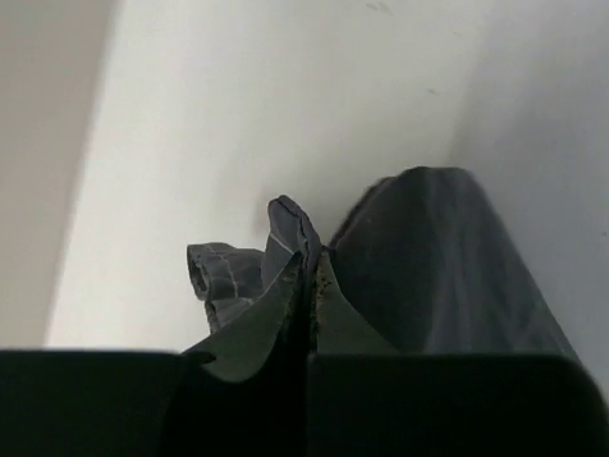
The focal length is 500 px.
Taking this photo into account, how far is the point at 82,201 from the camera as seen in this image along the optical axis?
57.4 cm

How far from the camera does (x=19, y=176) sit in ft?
1.67

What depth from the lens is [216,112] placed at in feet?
1.59

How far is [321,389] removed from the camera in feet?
0.11

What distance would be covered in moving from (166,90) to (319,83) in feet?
0.57

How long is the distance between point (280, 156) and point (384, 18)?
5.82 inches

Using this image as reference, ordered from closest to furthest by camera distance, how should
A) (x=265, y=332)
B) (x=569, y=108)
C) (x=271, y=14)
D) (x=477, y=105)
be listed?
(x=265, y=332), (x=569, y=108), (x=477, y=105), (x=271, y=14)

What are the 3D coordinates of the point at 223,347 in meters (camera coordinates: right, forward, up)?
(-0.013, 0.083, -0.019)

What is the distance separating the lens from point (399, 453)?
0.03 m

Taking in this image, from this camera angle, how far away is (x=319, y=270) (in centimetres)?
13.2

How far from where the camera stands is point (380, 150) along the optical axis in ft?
1.34

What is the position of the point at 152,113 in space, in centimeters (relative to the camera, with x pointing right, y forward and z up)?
(-15.6, 52.3, 11.9)

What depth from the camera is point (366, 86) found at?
41.4 cm

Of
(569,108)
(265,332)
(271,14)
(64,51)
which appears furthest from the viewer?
(64,51)

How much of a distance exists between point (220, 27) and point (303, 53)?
0.10m

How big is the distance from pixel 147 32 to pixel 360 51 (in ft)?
0.80

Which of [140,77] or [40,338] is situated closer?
[140,77]

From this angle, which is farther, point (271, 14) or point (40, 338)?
point (40, 338)

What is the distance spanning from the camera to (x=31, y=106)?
19.43 inches

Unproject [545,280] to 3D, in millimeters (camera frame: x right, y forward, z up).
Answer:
(174, 354, -38)

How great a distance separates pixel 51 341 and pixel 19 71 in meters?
0.31

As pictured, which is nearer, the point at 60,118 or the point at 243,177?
the point at 243,177

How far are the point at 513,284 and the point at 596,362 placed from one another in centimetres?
7.6
